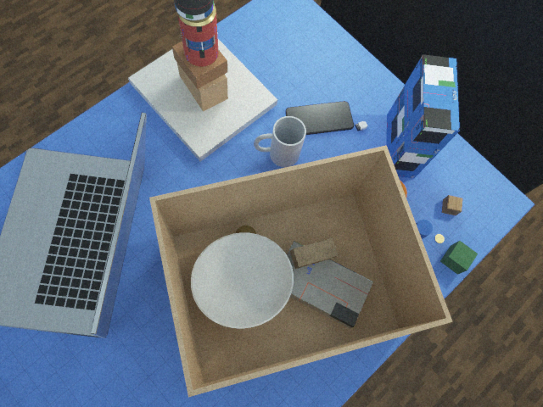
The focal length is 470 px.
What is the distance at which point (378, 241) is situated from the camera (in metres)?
0.905

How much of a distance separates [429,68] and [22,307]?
865 mm

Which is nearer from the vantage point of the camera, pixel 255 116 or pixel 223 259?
pixel 223 259

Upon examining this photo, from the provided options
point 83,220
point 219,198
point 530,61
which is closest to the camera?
point 219,198

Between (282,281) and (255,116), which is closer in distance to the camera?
(282,281)

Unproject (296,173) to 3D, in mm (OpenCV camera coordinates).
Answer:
(42, -50, 779)

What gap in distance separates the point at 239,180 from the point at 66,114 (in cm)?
125.5

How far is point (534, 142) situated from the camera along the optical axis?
3.750ft

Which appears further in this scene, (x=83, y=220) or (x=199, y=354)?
(x=83, y=220)

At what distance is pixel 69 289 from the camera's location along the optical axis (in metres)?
0.877

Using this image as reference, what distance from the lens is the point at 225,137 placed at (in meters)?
0.991

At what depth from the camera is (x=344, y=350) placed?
2.213ft

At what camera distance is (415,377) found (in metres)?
1.519

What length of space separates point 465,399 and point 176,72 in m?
1.335

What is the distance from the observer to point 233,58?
1056mm

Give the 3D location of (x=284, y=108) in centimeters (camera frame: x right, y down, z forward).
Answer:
(3.0, -21.3, 104.8)

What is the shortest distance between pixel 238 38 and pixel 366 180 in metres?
0.480

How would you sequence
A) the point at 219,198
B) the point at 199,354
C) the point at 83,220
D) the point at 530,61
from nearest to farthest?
the point at 219,198 < the point at 199,354 < the point at 83,220 < the point at 530,61

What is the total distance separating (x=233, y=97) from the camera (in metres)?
1.024

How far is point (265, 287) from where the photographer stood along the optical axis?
875mm

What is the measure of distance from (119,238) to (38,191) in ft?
1.058

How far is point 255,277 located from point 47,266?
1.301ft

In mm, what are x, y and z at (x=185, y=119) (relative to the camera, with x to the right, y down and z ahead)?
(-184, -181, 999)
